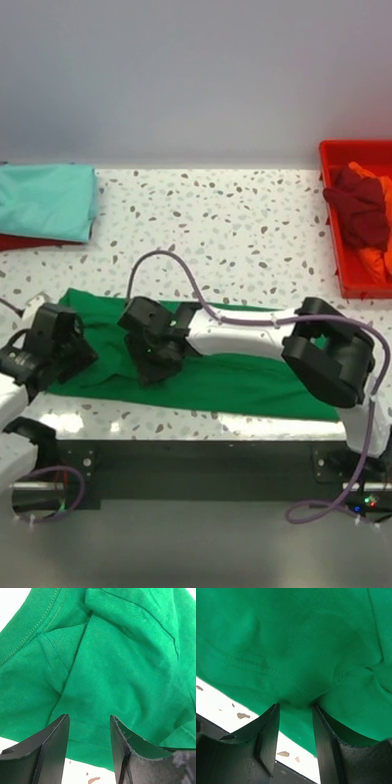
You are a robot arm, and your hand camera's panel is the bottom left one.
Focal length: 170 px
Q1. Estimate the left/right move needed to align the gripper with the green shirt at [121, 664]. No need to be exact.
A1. 32 mm right

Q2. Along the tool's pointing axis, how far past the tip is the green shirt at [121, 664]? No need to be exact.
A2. 53 mm

